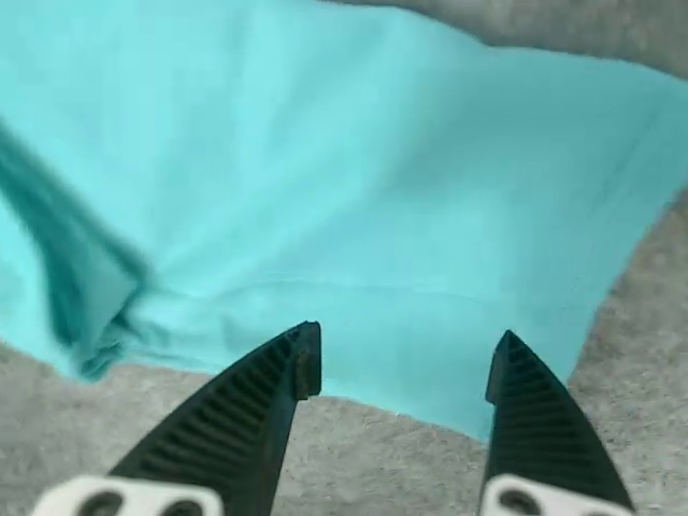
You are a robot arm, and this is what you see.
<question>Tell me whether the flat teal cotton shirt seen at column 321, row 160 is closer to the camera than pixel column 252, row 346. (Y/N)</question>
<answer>Y.</answer>
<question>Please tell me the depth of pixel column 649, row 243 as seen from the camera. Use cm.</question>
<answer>About 17.9 centimetres.</answer>
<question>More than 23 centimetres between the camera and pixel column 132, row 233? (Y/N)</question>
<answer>N.</answer>
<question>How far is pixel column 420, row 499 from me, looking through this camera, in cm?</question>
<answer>About 24.8 centimetres.</answer>
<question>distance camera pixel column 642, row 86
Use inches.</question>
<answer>About 6.1 inches.</answer>
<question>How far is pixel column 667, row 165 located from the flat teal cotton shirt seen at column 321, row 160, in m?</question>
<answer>About 0.118 metres.</answer>
